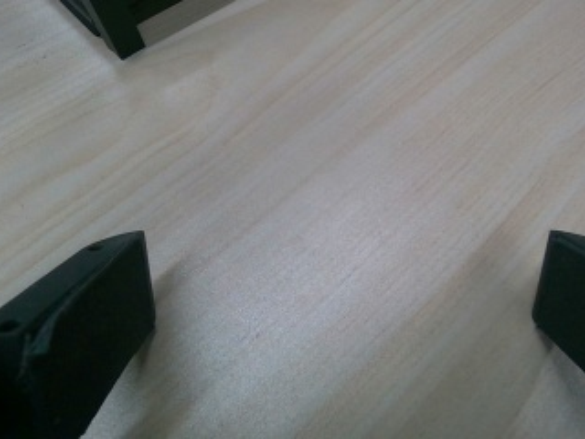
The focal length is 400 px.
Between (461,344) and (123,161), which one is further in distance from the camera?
(123,161)

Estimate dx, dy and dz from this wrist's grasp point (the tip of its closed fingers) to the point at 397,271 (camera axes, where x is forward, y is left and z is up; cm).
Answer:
(-0.9, -1.5, -0.6)

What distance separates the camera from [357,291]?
10.2cm

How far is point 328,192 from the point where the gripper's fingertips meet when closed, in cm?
1.5

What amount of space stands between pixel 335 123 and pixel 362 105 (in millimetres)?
12

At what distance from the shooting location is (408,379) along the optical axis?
9.2 cm

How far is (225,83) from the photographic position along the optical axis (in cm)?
13.4

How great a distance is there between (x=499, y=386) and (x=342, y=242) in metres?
0.05

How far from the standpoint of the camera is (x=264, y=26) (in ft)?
0.48

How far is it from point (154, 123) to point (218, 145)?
23 mm

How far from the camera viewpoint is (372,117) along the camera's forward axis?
127mm

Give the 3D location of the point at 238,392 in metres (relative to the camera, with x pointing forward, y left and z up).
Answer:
(0.092, 0.012, -0.040)

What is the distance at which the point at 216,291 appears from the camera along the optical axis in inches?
4.05

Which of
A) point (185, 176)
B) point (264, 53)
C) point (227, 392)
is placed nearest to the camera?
point (227, 392)

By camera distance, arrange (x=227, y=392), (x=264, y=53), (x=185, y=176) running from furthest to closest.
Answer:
1. (x=264, y=53)
2. (x=185, y=176)
3. (x=227, y=392)

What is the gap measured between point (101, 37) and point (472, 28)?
0.14 metres

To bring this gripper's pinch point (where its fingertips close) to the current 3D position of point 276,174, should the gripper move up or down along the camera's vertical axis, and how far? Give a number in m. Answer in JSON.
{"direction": "up", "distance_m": 0.021}

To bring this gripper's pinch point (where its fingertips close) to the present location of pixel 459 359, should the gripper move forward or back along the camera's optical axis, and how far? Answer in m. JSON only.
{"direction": "back", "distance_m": 0.019}

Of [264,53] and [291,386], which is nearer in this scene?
[291,386]

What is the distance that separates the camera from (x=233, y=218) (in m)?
0.11

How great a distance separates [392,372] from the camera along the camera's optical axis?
0.305 feet

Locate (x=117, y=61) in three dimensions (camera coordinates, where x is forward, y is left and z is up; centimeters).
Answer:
(14.0, 6.1, 5.5)

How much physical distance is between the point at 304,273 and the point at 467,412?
5.0cm

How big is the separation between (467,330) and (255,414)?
55 millimetres

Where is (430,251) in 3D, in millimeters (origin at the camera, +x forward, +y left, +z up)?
(106, -37, -9)

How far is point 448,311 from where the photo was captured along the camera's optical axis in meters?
0.10
